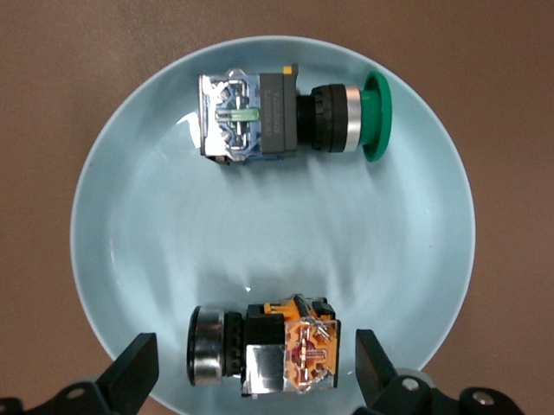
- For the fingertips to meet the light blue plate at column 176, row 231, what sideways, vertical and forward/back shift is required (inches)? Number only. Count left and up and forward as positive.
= [+1.6, +2.0, +0.3]
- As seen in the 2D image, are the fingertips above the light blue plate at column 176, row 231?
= no
